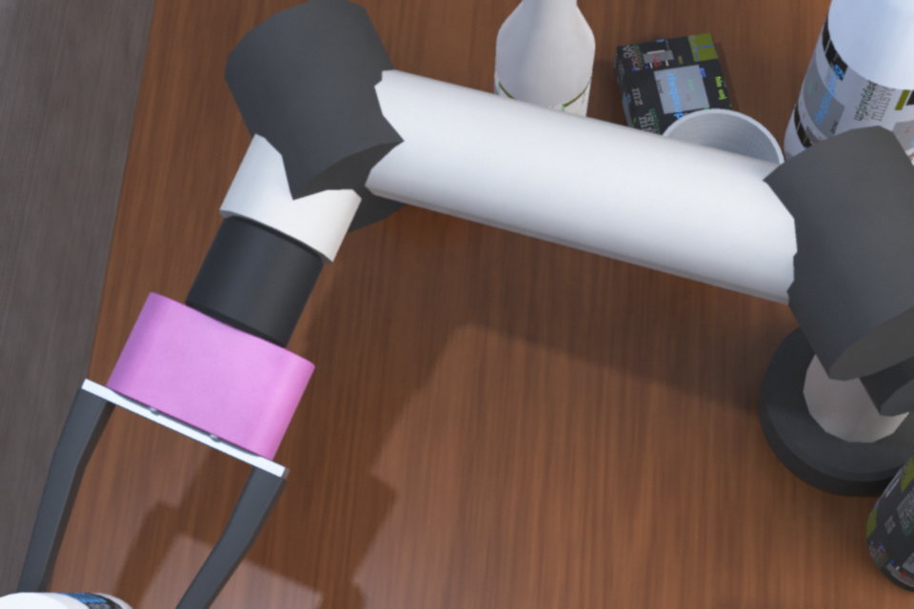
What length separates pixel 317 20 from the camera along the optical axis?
92.4 centimetres

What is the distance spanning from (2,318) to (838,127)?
2.468 ft

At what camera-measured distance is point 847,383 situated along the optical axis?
103.1 cm

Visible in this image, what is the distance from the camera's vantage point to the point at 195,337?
91.1 centimetres

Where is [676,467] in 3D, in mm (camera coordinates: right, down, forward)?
(138, 103, 1125)

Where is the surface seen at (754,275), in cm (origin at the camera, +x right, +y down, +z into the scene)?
(14.3, -1.4, 86.4)

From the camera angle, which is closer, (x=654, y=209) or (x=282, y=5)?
(x=654, y=209)

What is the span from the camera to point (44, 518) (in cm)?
90.8

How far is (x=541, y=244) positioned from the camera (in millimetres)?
1188

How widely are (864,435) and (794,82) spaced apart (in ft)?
0.92

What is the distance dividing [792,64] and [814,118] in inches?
4.62

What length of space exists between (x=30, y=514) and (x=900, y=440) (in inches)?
34.83

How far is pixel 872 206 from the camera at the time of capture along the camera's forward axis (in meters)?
0.84

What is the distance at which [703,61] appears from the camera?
3.981 feet

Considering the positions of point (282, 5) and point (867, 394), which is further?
point (282, 5)

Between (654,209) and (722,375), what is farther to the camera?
(722,375)

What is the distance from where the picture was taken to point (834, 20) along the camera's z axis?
41.73 inches
